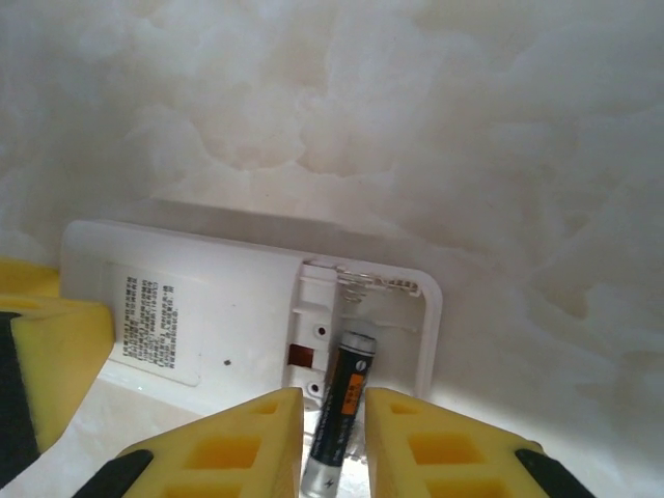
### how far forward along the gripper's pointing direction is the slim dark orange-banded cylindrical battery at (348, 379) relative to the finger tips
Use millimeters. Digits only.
12

